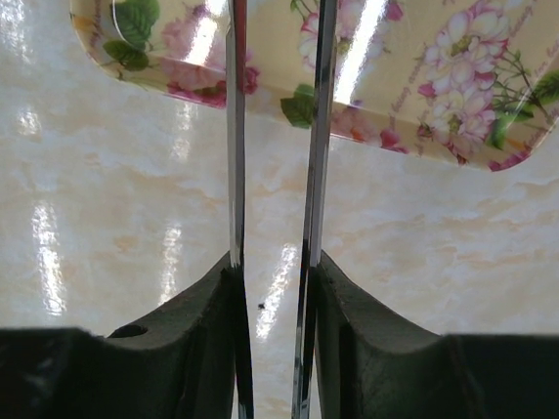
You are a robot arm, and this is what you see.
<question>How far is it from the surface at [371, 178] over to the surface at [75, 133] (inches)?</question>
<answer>6.0 in</answer>
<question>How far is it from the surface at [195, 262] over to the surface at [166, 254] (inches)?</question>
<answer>0.7 in</answer>
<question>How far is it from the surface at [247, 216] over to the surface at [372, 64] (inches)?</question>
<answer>4.1 in</answer>
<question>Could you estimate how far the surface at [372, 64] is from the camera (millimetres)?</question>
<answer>Roughly 169 mm.</answer>
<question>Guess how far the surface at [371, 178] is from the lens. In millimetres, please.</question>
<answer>209 mm from the camera.</answer>
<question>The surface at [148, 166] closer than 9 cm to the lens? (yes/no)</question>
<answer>no</answer>
